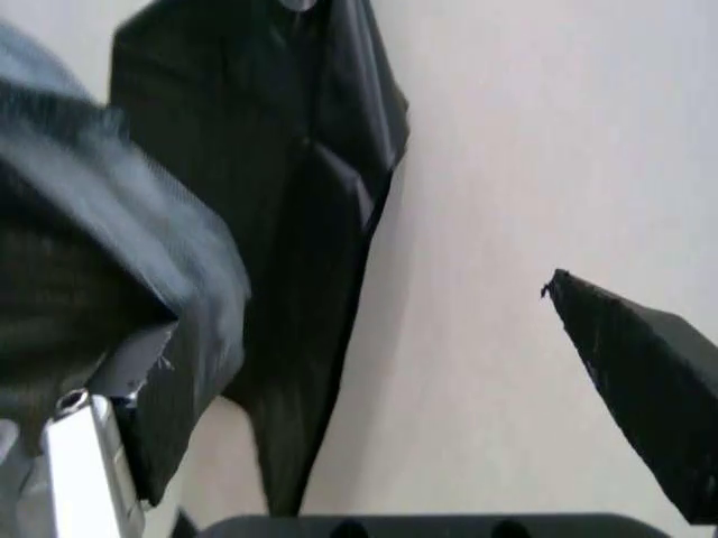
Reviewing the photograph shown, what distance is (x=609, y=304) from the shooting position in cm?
9.3

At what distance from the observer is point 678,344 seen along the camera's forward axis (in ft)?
0.25

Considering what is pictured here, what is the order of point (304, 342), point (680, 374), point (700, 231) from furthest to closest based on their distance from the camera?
point (304, 342) > point (700, 231) > point (680, 374)

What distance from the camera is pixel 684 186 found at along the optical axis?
19.6 centimetres

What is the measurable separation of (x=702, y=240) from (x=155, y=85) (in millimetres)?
406

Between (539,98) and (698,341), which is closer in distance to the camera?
(698,341)

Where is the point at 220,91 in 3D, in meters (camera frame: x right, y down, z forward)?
(-0.120, -0.120, 0.323)

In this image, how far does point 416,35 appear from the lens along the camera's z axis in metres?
0.26

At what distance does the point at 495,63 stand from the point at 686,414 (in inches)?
8.13

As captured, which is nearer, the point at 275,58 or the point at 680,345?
the point at 680,345

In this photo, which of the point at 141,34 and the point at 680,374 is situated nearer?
the point at 680,374

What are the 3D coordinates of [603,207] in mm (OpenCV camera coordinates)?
(148, -28, 215)

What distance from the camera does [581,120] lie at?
0.709 ft

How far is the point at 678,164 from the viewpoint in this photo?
19.7cm

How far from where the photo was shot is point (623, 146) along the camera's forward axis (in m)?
0.21

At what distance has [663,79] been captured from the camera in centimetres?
19.7

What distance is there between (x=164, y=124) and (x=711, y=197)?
0.40 m

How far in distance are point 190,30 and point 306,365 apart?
239 mm

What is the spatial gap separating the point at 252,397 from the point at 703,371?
0.35 metres

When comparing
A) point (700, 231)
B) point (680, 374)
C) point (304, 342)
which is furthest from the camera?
point (304, 342)

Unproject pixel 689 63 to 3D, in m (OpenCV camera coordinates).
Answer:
(0.179, -0.083, 0.192)

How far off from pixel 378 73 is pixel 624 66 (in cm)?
14.2

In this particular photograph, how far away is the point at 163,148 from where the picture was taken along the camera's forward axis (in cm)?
33.8
